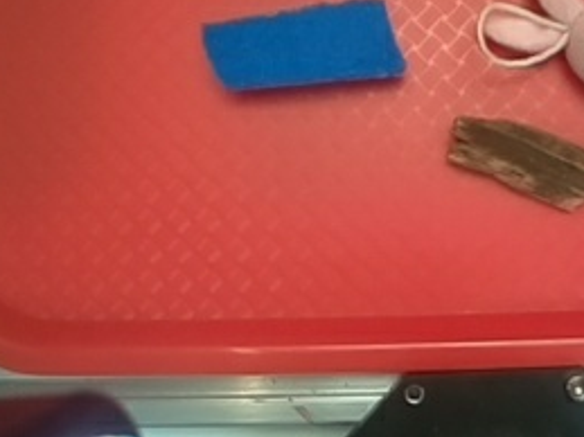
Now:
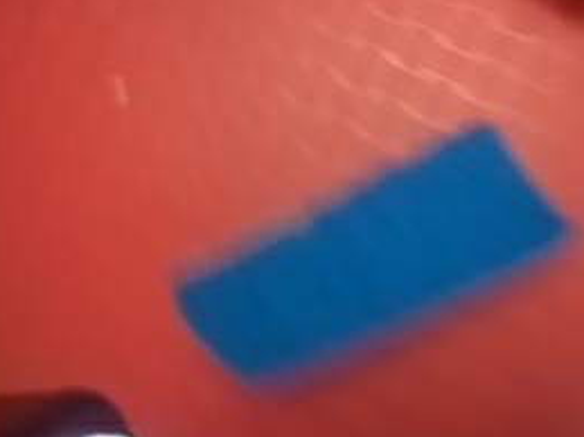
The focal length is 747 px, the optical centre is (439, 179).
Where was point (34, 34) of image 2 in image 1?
out of view
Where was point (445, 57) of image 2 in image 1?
out of view
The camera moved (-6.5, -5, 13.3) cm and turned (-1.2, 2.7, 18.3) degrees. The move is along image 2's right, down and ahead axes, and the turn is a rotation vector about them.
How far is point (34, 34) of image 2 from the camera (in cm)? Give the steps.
Same point in image 1: out of view, so can't triangulate
Depth by eye ≈ 15.3 cm
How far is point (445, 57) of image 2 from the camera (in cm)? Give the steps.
Same point in image 1: out of view, so can't triangulate
Depth by eye ≈ 15.8 cm
